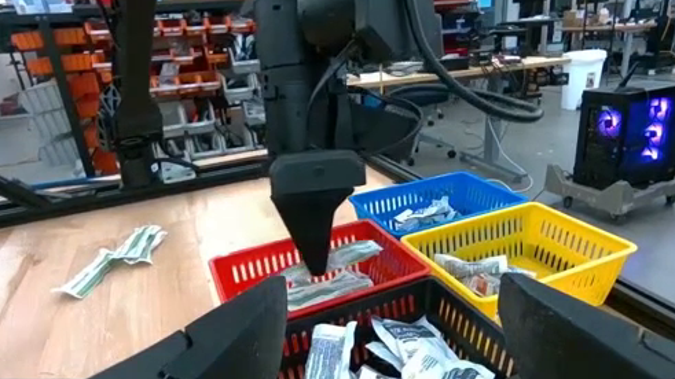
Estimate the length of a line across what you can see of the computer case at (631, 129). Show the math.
Physical size ≈ 44.7 cm
Edge pixels: (625, 180), (637, 88)
Size in the image = √((637 - 625)² + (180 - 88)²) = 93 px
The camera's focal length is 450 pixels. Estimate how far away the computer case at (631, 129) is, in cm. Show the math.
Distance = focal length · physical size / size in the image = 450 · 44.7 / 93 = 216.3 cm
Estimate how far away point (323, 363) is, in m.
0.27
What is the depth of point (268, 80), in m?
0.31
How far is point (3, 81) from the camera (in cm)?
449.8
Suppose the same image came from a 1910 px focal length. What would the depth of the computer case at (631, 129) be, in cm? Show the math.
Distance = focal length · physical size / size in the image = 1910 · 44.7 / 93 = 918.0 cm
